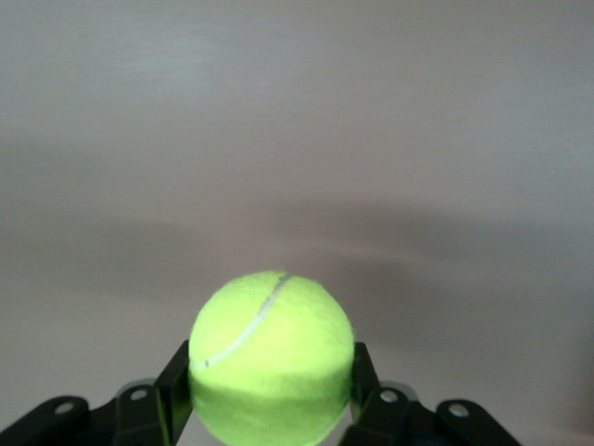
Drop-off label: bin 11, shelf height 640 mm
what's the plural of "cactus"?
Cacti or cactuses
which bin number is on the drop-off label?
The label says bin 11.
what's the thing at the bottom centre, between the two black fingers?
A tennis ball
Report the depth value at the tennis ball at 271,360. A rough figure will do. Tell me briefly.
The distance from the camera to the tennis ball at 271,360 is 12 centimeters.
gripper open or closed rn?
Closed on an object
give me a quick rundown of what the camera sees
A black two-finger gripper is holding a yellow-green tennis ball with a pale seam at the bottom of the view. Behind it is a plain, blurry grey surface with soft shadows and faint reflections. Nothing else is clearly visible.
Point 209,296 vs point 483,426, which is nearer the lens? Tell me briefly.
Measured from the camera, the closer of point 209,296 and point 483,426 is point 483,426.
